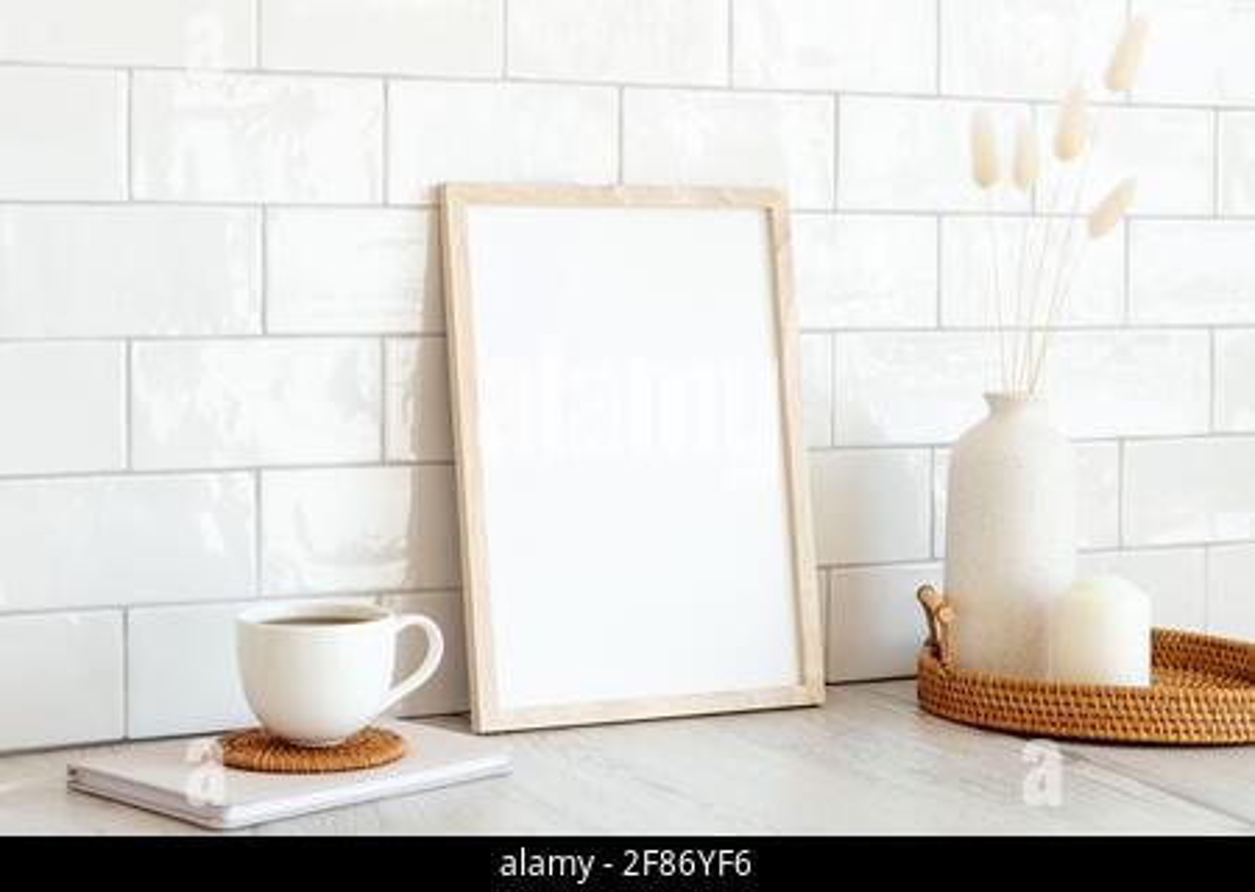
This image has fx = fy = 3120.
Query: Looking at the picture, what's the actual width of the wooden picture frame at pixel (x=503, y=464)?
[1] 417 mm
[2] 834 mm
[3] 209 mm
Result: [3] 209 mm
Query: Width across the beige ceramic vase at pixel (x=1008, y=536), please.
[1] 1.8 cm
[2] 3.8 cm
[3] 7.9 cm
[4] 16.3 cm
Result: [3] 7.9 cm
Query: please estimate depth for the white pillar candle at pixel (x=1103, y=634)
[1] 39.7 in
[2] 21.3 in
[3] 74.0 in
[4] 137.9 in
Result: [3] 74.0 in
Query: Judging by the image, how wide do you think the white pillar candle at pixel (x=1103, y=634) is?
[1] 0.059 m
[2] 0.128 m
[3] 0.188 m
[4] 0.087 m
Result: [1] 0.059 m
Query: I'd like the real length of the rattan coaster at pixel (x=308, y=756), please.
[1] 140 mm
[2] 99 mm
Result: [2] 99 mm
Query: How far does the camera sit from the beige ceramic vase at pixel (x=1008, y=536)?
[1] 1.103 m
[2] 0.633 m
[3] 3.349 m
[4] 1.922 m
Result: [4] 1.922 m
